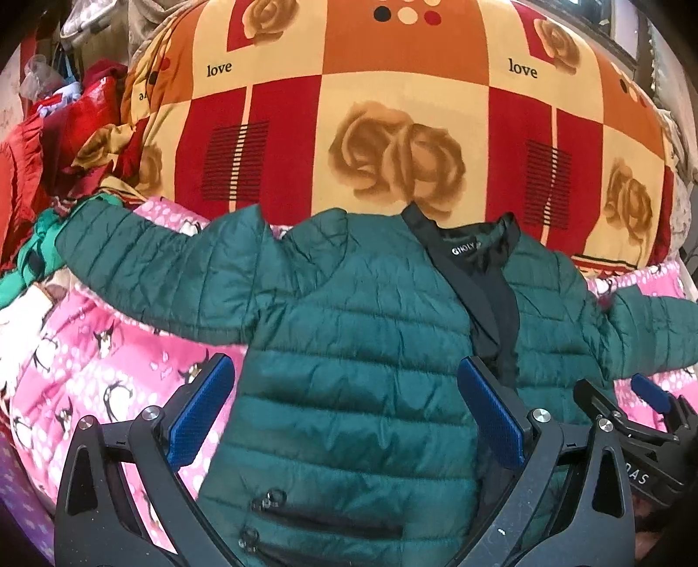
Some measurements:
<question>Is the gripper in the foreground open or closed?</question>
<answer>It is open.</answer>
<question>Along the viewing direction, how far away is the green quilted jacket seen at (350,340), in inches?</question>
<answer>9.2 inches.</answer>
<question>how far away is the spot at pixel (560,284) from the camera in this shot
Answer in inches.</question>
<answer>12.1 inches.</answer>
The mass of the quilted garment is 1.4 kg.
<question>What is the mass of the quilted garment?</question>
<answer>The quilted garment has a mass of 1.4 kg.</answer>
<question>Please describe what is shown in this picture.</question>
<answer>A green quilted jacket is spread out on pink patterned fabric in front of a large patterned cloth-covered bundle, with a black gripper with blue pads in the foreground.</answer>
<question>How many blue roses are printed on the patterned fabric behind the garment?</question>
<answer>None; the roses are brown.</answer>
